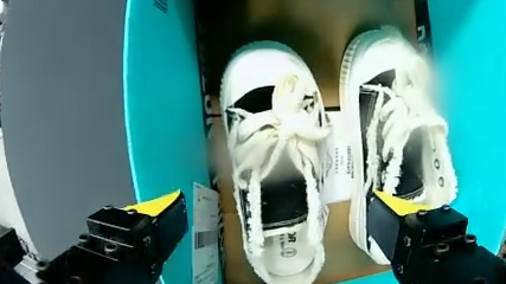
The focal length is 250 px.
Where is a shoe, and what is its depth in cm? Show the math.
Location: (274, 115)
Opposite edges: (232, 172), (320, 159)
Span in the image = √((320 − 232)² + (172 − 159)²) = 89 px
Actual span ≈ 6.7 cm
Depth = focal length × actual span / span in the image = 250 × 6.7 / 89 = 18.8 cm
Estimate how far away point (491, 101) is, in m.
0.17
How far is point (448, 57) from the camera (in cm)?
22.2
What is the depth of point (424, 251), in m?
0.06
